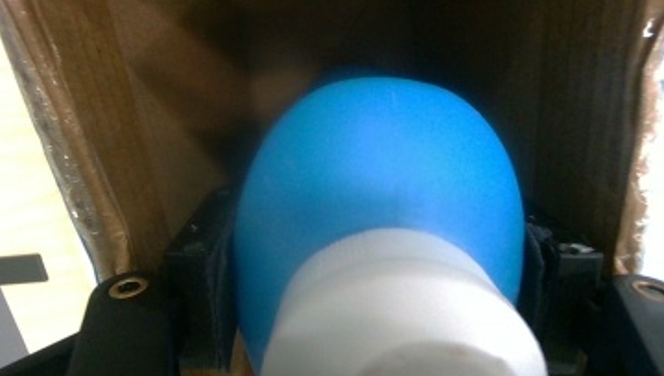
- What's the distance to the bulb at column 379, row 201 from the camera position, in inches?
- 2.8 inches
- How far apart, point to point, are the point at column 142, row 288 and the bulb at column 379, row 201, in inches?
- 1.7 inches
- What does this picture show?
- A close view of a rounded blue object with a white end, held between black gripper fingers over an open cardboard box.
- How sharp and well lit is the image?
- It is somewhat blurry, with bright edges and a dark box interior.
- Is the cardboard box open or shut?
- Open
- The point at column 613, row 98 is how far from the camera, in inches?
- 2.8 inches
